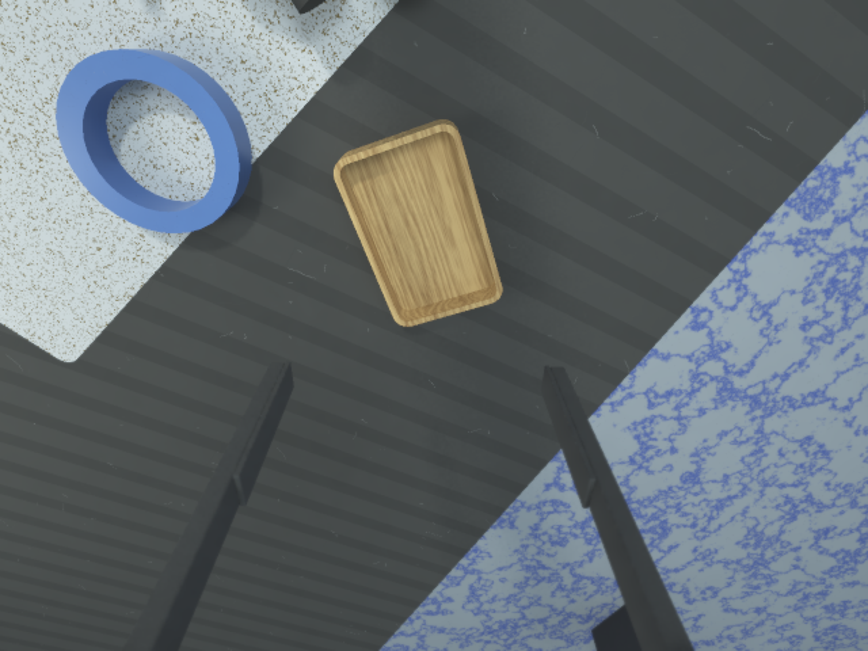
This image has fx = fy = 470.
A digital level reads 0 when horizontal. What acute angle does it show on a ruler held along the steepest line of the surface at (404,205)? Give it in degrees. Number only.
0
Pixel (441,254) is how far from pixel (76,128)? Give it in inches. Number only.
9.2
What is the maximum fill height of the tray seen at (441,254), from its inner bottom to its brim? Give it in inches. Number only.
0.7
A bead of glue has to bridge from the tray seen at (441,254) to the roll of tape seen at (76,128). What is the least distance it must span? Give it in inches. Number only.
2.2
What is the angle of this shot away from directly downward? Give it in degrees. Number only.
31
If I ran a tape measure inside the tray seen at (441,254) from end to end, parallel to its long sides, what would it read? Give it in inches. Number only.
4.7
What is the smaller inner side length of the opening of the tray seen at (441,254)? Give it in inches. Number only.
2.9
